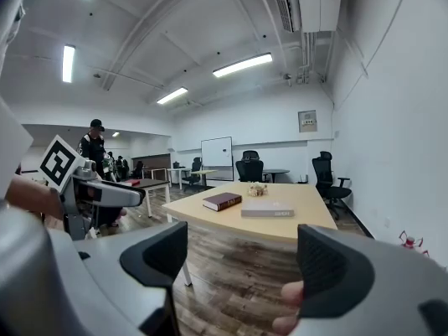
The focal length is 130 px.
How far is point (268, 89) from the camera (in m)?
3.236
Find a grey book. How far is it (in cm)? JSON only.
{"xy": [267, 212], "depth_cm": 60.4}
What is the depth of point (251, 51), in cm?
219.0
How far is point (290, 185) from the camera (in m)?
1.281
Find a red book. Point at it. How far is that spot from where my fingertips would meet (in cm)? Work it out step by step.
Where the fingertips would meet: pixel (232, 223), depth ≈ 10.7 cm
Red book: pixel (222, 201), depth ≈ 73.8 cm
Forward = object depth - fingertip depth = 73.8 - 10.7 = 63.1 cm
Right of the fingertips ≈ -10.3 cm
Down from the fingertips ≈ 17.5 cm
Straight-line distance = √(forward² + right² + down²) = √(63.1² + (-10.3)² + 17.5²) = 66.3 cm
